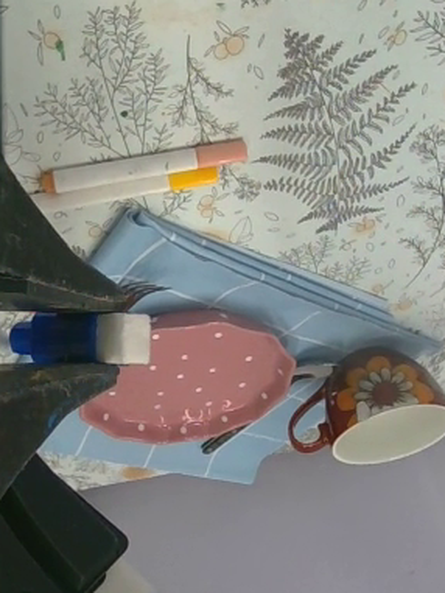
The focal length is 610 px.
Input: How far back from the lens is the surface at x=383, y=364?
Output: 54.3 centimetres.
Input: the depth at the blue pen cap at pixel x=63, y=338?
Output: 14.2 centimetres.
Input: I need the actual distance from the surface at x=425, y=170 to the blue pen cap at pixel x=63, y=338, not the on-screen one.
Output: 34.3 centimetres.
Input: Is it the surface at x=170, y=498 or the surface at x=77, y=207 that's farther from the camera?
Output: The surface at x=170, y=498.
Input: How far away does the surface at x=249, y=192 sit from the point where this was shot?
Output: 40.8 centimetres.
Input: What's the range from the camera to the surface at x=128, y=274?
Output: 43.7 centimetres.
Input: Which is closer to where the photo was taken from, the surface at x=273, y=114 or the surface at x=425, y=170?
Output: The surface at x=273, y=114.
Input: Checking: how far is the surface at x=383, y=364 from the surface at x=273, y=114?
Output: 26.7 centimetres.
